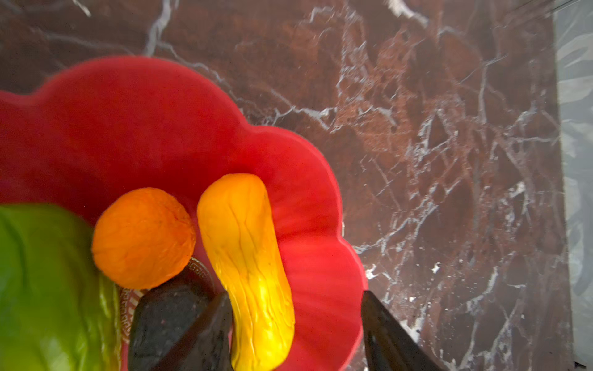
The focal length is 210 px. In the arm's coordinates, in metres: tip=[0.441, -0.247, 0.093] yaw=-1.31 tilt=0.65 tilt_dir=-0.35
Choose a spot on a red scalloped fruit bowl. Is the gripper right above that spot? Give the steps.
Red scalloped fruit bowl: pixel (128, 124)
Where the gripper would land: (269, 277)
Error right in the picture: about -0.073 m
Error up in the picture: about 0.080 m
Picture right, in the arm's axes = (cos(yaw), sin(yaw)) = (cos(-1.31), sin(-1.31)) = (0.258, -0.966)
Picture up, in the arm's axes = (-sin(yaw), cos(yaw)) = (0.966, 0.258)
Move = error right * picture right + error up * picture up = -0.073 * (0.258, -0.966) + 0.080 * (0.966, 0.258) = (0.058, 0.091) m
New position = tip + move = (0.441, -0.247) + (0.058, 0.091) = (0.499, -0.156) m
Length of the move = sqrt(0.058^2 + 0.091^2) = 0.108 m
Lined up (within 0.02 m)? 0.108 >= 0.02, so no
